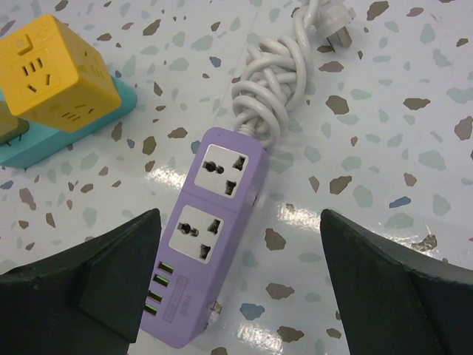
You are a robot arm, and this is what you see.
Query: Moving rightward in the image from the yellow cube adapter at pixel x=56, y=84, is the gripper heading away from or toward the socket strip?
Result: toward
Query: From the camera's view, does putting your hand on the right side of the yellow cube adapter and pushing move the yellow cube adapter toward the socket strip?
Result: no
